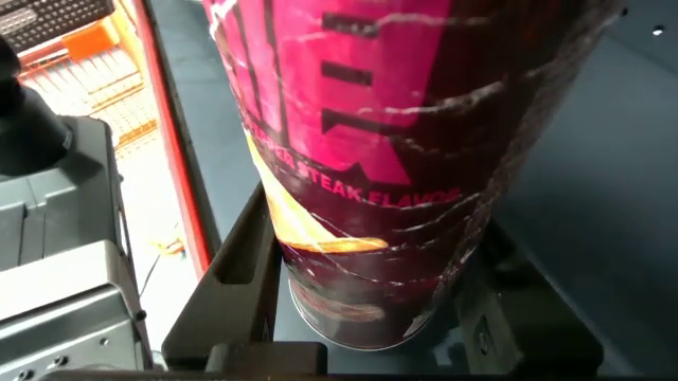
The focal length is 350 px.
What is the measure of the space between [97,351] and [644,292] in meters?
0.382

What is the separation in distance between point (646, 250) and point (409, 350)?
12.0 cm

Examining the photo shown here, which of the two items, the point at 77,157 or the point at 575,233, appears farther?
the point at 77,157

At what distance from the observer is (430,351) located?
0.480 ft

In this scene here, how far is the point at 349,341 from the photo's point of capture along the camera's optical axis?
0.115 meters

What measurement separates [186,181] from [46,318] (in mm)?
206

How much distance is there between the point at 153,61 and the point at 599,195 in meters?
0.314

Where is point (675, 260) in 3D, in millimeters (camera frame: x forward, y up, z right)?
(155, -32, 152)

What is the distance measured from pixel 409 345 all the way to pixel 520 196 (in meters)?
0.097

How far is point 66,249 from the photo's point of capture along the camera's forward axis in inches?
12.80

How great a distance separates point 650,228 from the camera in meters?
0.164

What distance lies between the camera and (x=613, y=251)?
0.160 metres

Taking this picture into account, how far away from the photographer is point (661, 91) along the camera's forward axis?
0.671 feet

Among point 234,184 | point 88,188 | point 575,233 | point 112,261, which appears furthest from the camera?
point 88,188

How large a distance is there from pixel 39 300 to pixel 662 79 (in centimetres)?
48.1

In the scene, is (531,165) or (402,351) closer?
(402,351)

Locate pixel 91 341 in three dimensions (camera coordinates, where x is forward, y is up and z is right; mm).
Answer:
(300, -133, -215)

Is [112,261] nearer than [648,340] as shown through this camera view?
No

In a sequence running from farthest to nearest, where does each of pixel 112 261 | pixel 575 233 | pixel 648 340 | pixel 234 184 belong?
1. pixel 112 261
2. pixel 234 184
3. pixel 575 233
4. pixel 648 340

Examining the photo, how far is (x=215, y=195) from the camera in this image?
0.200 metres

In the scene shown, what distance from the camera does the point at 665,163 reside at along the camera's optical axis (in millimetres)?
180

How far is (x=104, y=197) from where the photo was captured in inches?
14.64

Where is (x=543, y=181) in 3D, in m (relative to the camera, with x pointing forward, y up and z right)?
(0.183, 0.004, 0.110)
